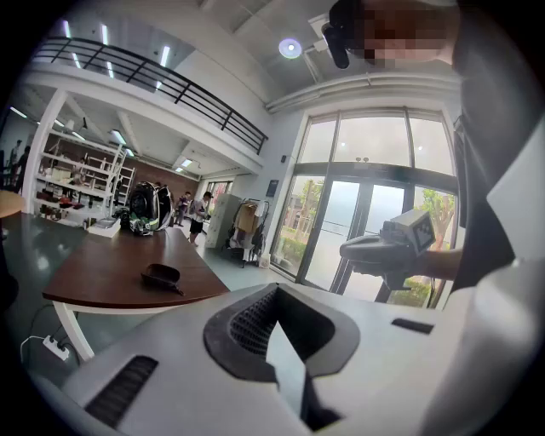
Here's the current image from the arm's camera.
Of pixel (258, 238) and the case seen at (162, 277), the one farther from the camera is pixel (258, 238).
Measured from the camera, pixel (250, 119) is 3.37 m away.
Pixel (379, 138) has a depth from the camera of 2.05 m.
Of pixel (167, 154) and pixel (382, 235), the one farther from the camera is pixel (167, 154).
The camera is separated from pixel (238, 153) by 3.16 m.
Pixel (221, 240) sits 3.68 m from the camera.
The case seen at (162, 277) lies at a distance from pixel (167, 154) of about 5.97 m.
